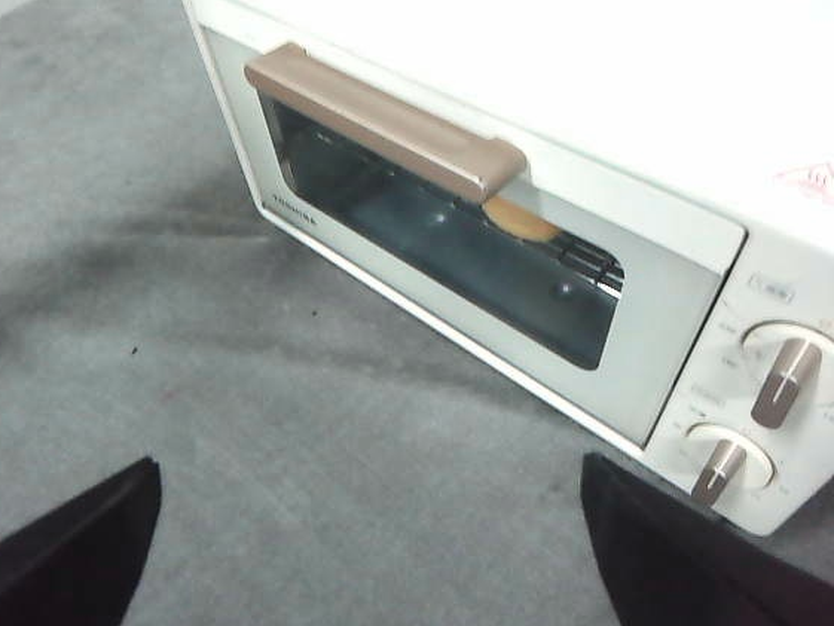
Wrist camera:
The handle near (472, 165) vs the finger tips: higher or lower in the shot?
higher
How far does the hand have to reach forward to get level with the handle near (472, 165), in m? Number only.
0.145
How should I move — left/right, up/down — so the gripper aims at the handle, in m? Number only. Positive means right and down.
0.037, -0.035
